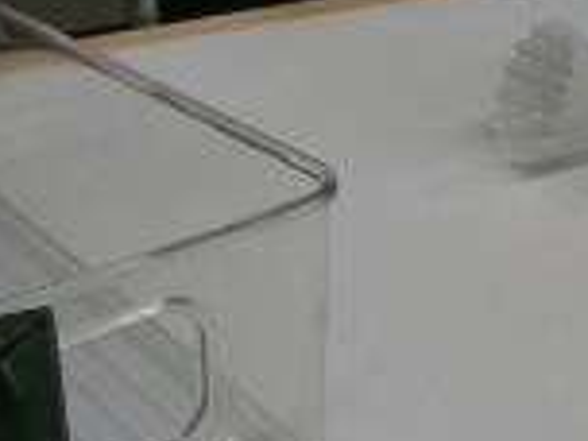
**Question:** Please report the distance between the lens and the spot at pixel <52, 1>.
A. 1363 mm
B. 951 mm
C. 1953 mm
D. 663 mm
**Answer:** C. 1953 mm

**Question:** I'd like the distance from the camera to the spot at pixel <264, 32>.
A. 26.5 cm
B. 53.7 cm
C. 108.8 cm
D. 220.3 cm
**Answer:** B. 53.7 cm

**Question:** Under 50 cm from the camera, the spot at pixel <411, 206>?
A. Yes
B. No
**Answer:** A. Yes

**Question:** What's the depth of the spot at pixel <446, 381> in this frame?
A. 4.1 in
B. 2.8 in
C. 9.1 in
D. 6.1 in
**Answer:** C. 9.1 in

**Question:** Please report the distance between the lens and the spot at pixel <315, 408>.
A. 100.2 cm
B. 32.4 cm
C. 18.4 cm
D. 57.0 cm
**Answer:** C. 18.4 cm

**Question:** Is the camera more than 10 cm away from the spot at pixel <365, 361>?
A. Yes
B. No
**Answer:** A. Yes

